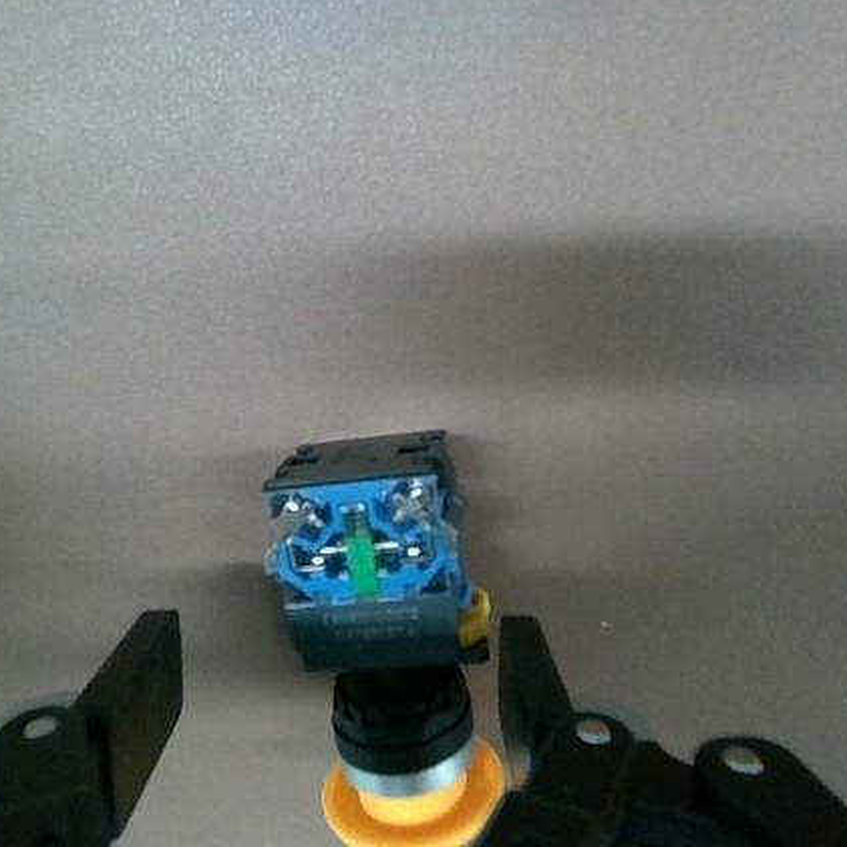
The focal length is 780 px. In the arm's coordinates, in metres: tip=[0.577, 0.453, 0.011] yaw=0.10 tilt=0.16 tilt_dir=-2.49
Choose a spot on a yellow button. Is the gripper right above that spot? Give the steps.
Yellow button: at (373, 616)
Spot straight below the gripper: (344, 650)
Offset right in the image ≈ 0.010 m
Offset up in the image ≈ 0.019 m
Image right, in the arm's axes = (cos(yaw), sin(yaw)) = (cos(0.10), sin(0.10)) = (0.995, 0.100)
Image up, in the arm's axes = (-sin(yaw), cos(yaw)) = (-0.100, 0.995)
Move = offset right × image right + offset up × image up = 0.010 × (0.995, 0.100) + 0.019 × (-0.100, 0.995) = (0.008, 0.020) m
Goal = tip + move = (0.577, 0.453) + (0.008, 0.020) = (0.585, 0.473) m
Distance to move = √(0.008² + 0.020²) = 0.022 m
Lined up (within 0.02 m)? 0.022 ≥ 0.02, so no
